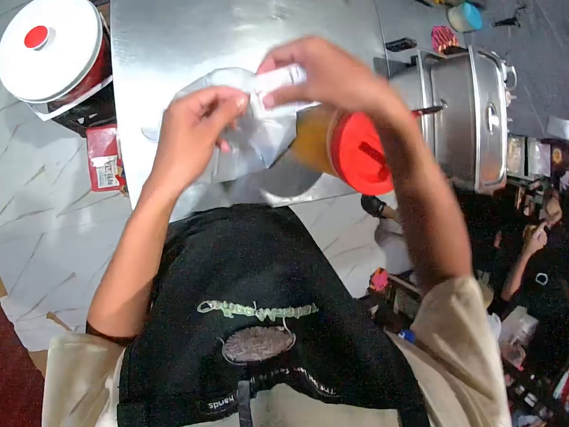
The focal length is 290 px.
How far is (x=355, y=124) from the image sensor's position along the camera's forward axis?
0.422 meters

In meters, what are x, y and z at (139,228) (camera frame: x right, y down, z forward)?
(-0.156, 0.017, 0.284)

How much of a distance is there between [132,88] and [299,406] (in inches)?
23.79

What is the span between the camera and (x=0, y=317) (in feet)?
3.231

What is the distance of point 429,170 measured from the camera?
0.903 feet

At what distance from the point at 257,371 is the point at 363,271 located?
1903 millimetres

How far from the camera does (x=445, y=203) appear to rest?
0.283 meters

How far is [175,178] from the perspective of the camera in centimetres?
29.3

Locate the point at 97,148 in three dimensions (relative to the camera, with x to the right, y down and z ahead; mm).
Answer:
(-697, -248, 905)

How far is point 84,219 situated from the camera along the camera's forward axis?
46.24 inches

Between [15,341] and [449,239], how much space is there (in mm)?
2032

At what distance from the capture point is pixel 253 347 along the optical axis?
0.204 meters

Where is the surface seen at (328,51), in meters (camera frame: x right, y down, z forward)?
(0.049, -0.160, 0.255)

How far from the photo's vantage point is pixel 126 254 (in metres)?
0.285

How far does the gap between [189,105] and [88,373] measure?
31.5 centimetres

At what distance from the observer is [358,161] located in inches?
17.43
